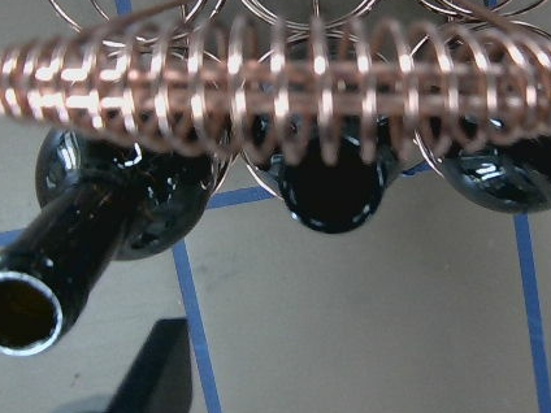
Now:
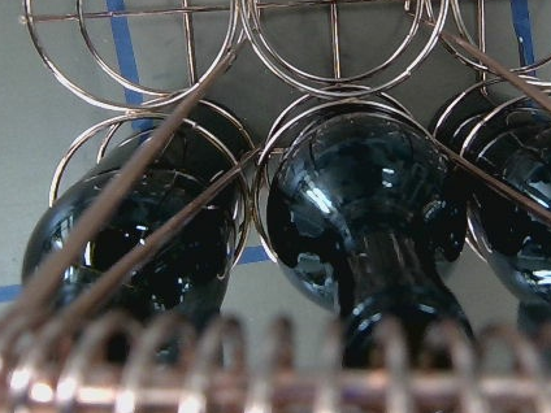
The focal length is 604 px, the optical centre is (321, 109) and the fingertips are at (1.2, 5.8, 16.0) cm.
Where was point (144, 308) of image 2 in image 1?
[141, 195]
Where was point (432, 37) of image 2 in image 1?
out of view
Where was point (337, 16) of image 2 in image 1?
out of view
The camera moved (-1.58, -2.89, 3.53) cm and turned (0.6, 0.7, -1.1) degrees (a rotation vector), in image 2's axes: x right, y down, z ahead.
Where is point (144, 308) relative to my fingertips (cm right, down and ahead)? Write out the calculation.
In image 1: (141, 195)
Lens distortion: small
Corrected for the turn = (141, 195) rotated by (-0.6, -0.7, 1.1) degrees = (131, 198)
Shift in y = 198 - 308 = -110 px
Pixels from centre = 198 - 109 = 89 px
Depth = (focal length · move down - pixels from centre · move ahead) / shift = (604 · (-2.89) - 89 · 3.53) / (-110) = (-1745.56 - 314.17) / (-110) = -2059.73 / (-110) = 18.7 cm
Right of the camera = (x - centre x) · depth / focal length = (144 - 321) · 18.7 / 604 = -5.5 cm
Down from the camera = (y - centre y) · depth / focal length = (308 - 109) · 18.7 / 604 = 6.2 cm
Offset = (right, down, depth) - fingertips = (-5.5, 6.2, 18.7) - (1.2, 5.8, 16.0) = (-6.7, 0.4, 2.7) cm
Would the fingertips close on that exact spot? no
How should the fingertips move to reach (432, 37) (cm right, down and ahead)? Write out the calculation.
In image 1: out of view, so can't triangulate
Estimated depth ≈ 33.2 cm
Right of the camera = (x - centre x) · depth / focal length = (432 - 321) · 33.2 / 604 = 6.1 cm
Down from the camera = (y - centre y) · depth / focal length = (37 - 109) · 33.2 / 604 = -4.0 cm
Offset = (right, down, depth) - fingertips = (6.1, -4.0, 33.2) - (1.2, 5.8, 16.0) = (4.9, -9.8, 17.2) cm
Would the fingertips close on that exact spot? no
